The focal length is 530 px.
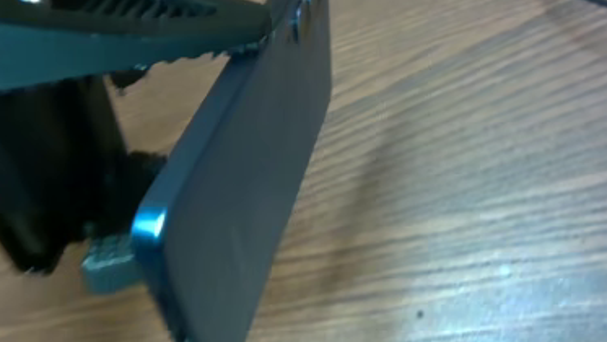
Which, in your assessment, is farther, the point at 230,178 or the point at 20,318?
the point at 20,318

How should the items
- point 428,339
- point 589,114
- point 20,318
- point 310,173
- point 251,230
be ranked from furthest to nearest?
point 20,318
point 310,173
point 589,114
point 428,339
point 251,230

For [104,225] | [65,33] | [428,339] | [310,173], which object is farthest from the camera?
[310,173]

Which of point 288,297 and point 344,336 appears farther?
point 288,297

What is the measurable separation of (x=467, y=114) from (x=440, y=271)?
0.341ft

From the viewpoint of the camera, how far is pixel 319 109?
9.06 inches

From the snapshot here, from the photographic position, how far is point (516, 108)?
0.341 metres

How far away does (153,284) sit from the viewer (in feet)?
0.363

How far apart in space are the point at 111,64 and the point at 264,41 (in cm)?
4.3

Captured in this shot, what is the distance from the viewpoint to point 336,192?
0.357m

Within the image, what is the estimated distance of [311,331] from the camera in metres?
0.324

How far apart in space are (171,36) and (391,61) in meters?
0.266

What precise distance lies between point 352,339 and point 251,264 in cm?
17.5

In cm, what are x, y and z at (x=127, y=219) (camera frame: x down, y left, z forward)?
(1.9, 7.0, 20.6)

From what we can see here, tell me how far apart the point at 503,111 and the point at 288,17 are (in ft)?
0.704

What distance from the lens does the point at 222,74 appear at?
0.145 m

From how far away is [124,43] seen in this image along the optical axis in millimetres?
137

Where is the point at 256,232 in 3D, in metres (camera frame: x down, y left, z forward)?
(0.019, 0.015, 0.164)

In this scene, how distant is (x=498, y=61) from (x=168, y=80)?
0.259m

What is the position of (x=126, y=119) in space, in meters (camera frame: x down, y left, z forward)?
(-0.044, 0.153, 0.448)

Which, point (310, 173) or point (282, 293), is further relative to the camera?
point (310, 173)

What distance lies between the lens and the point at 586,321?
0.282 metres

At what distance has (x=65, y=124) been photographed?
19.0cm
